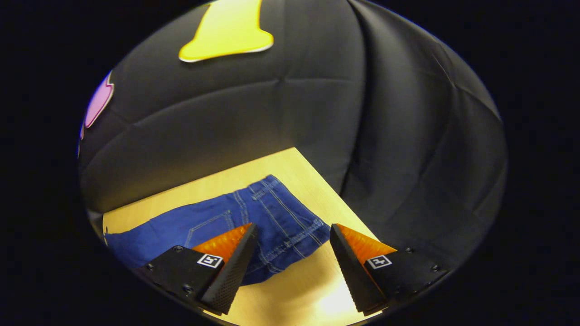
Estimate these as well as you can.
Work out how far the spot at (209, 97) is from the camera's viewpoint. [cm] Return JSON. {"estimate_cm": 16}
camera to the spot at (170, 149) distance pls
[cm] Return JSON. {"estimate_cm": 18}
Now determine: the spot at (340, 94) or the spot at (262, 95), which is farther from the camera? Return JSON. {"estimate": "spot at (340, 94)"}
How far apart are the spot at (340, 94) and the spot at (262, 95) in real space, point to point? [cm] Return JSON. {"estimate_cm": 16}
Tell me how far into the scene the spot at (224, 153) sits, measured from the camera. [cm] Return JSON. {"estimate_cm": 25}
